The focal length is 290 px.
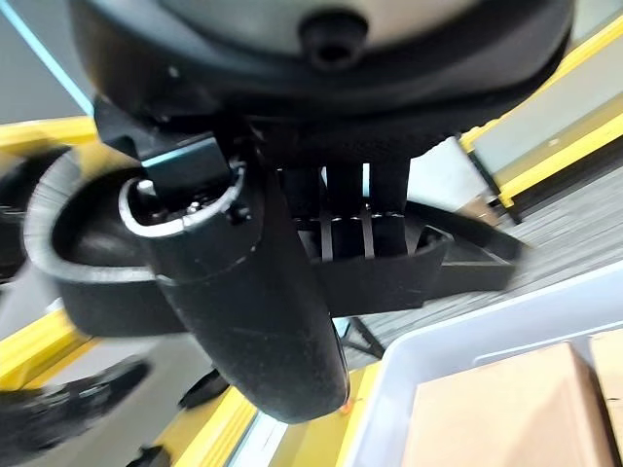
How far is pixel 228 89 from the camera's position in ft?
0.158

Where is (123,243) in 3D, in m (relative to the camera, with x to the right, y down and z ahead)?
(-0.055, 0.001, 0.087)

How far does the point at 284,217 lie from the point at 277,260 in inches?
0.41

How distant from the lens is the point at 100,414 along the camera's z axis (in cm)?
18.6

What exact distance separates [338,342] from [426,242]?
45mm

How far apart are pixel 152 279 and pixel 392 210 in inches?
3.07

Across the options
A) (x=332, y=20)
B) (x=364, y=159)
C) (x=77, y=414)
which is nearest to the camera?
(x=332, y=20)

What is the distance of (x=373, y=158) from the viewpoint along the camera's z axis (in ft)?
0.234

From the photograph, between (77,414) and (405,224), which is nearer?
(405,224)

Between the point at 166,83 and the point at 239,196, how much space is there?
2.1cm

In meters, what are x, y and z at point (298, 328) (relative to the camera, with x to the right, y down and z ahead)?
(-0.003, 0.022, 0.074)

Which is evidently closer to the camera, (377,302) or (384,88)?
(384,88)

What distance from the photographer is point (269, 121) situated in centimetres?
5.4

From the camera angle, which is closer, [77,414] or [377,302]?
[377,302]

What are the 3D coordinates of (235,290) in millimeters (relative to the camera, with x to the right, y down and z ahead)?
(-16, 11, 64)

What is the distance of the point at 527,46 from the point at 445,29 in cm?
1.5

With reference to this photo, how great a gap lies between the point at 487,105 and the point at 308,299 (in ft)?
0.181

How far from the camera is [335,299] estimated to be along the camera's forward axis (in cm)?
9.6

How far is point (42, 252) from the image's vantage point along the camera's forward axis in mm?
80

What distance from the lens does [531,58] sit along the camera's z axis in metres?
0.049

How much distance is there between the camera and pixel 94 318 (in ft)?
0.284

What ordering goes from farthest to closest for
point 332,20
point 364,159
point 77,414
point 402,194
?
point 77,414 → point 402,194 → point 364,159 → point 332,20

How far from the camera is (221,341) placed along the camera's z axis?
7.2cm
